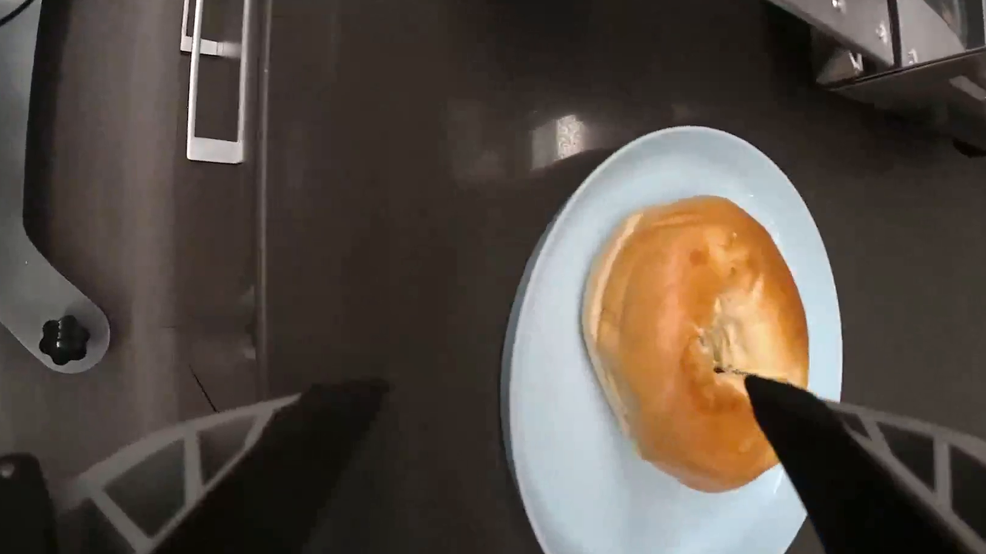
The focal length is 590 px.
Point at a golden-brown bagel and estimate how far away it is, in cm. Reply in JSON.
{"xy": [695, 307], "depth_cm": 18.2}
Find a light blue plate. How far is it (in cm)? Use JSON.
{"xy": [657, 553], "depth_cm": 21.4}
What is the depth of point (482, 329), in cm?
18.2
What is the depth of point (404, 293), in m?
0.17
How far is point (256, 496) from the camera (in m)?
0.08
